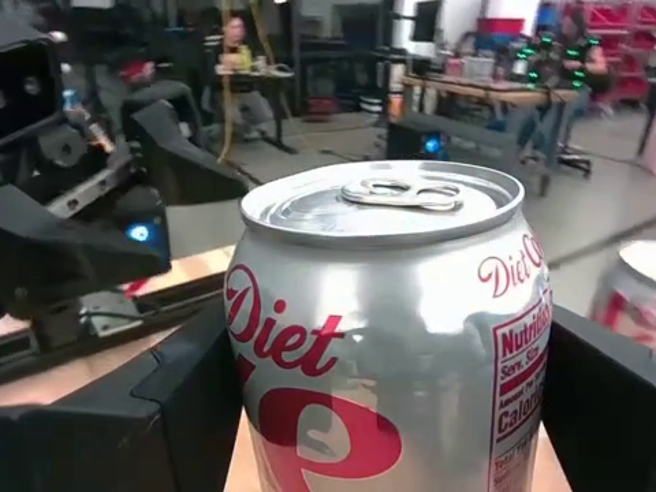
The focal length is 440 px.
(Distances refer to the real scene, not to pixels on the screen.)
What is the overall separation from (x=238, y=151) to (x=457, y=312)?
443.7 centimetres

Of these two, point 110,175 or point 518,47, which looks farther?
point 518,47

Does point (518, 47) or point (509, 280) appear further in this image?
point (518, 47)

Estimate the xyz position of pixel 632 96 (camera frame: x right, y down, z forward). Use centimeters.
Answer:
(379.4, -186.7, 525.7)

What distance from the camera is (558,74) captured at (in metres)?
3.036

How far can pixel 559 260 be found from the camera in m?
2.478

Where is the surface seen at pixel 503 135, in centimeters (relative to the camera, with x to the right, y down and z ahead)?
(125.0, -78.2, 307.6)

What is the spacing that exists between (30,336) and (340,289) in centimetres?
61.2

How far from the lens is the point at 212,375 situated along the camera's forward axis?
78mm

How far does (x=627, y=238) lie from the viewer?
273.4 cm

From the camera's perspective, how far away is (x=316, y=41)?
4804 mm

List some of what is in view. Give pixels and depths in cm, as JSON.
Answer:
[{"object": "silver Diet Coke can", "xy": [379, 340], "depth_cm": 6.8}]

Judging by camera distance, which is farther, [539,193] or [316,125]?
[316,125]

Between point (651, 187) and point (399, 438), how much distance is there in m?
4.521

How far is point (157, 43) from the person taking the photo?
145.25 inches

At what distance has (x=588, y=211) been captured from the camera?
3164 millimetres

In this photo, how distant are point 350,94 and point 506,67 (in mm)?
2391

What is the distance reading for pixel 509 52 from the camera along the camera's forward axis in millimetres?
3140
